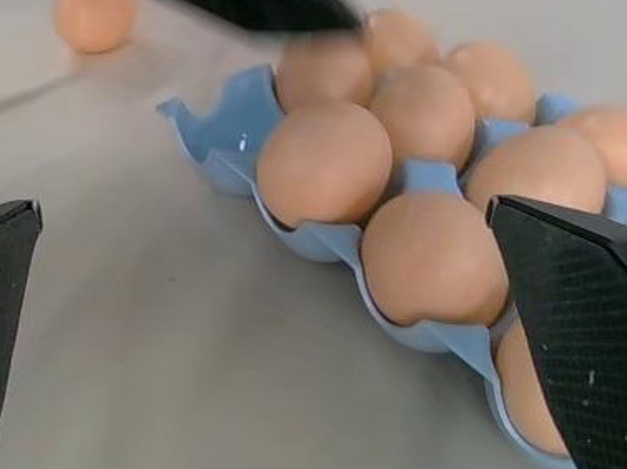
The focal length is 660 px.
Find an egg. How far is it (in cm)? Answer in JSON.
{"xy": [431, 251], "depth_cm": 18.5}
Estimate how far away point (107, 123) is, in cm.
29.3
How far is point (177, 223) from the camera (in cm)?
24.3
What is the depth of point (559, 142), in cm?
21.9
